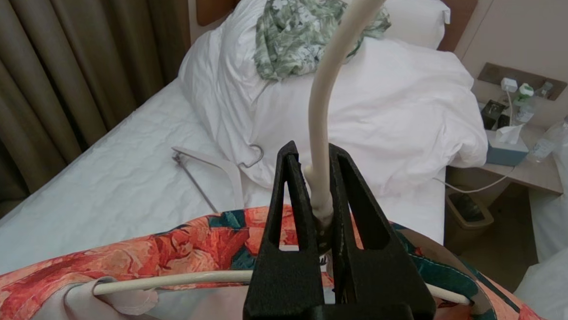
How far are the spot at pixel (505, 157) and the spot at pixel (32, 126) from each other?
(A) 25.1 feet
(B) 6.7 feet
(C) 3.4 feet
(D) 12.9 feet
Answer:
B
Could you work out the distance between the spot at pixel (47, 243) and the spot at pixel (40, 82)?
(A) 0.4 feet
(B) 0.8 feet
(C) 1.5 feet
(D) 2.9 feet
Answer:
D
Tell me if the spot at pixel (40, 82) is farther away than the spot at pixel (93, 229).
(A) Yes
(B) No
Answer:
A
